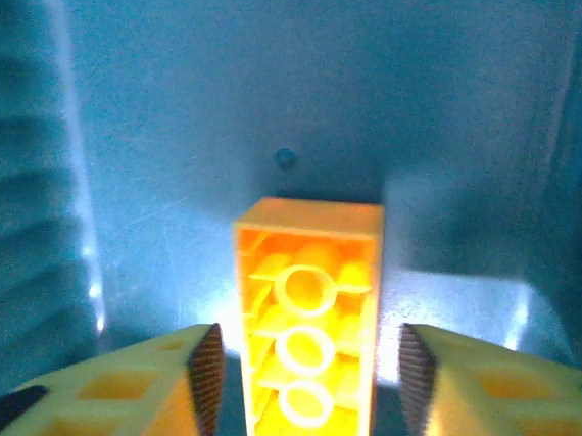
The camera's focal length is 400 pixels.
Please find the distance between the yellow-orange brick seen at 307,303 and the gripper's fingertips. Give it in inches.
0.4 inches

